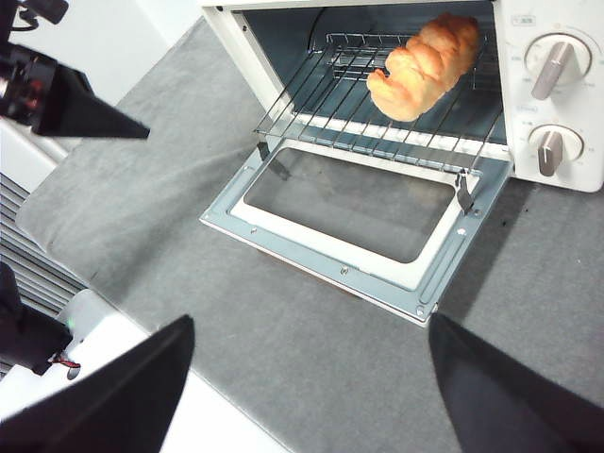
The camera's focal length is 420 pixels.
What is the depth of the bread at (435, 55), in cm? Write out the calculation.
Physical size ≈ 11.4 cm
Edges: (380, 108), (475, 19)
Apparent size = √((475 - 380)² + (108 - 19)²) = 130 px
Distance = focal length × physical size / apparent size = 420 × 11.4 / 130 = 36.8 cm
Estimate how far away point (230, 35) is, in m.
0.442
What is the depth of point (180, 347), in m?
0.111
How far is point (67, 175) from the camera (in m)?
0.780
